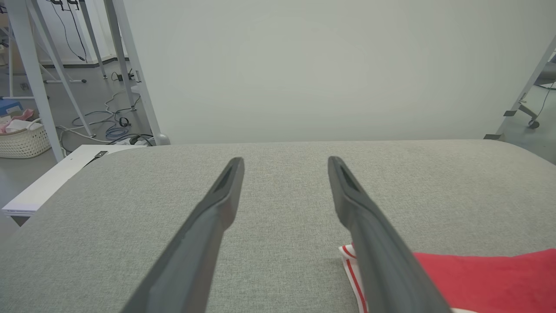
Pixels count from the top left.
How far from the camera would you say the spot at (51, 21) is?
(1) 3783 millimeters
(2) 1928 millimeters
-> (2)
please estimate depth for the spot at (52, 20)
(1) 4081 millimeters
(2) 904 millimeters
(3) 1921 millimeters
-> (3)
How much distance separates the camera from the spot at (97, 125)?
(1) 1290 millimeters
(2) 915 millimeters
-> (1)
